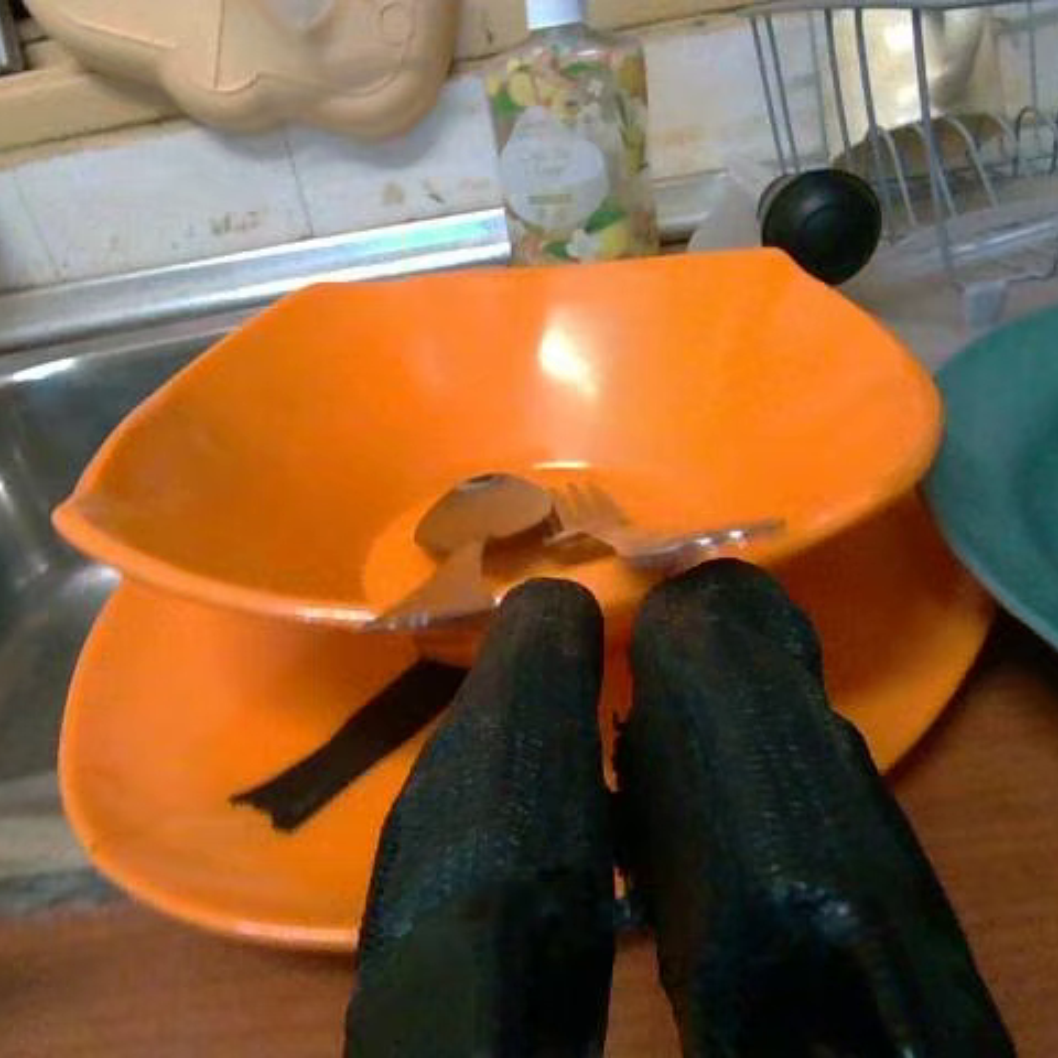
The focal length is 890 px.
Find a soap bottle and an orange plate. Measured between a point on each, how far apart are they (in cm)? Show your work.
Soap bottle: at (569, 89), depth ≈ 42.9 cm
Orange plate: at (710, 384), depth ≈ 25.9 cm
Gap in the image plane ≈ 17.3 cm
Depth gap = 42.9 − 25.9 = 17.0 cm
Distance = √(gap in the image plane² + depth gap²) = √(17.3² + 17.0²) = 24.3 cm
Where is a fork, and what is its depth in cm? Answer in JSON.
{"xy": [589, 516], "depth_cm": 24.9}
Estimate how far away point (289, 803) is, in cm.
17.9
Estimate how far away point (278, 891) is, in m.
0.152
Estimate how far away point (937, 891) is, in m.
0.059
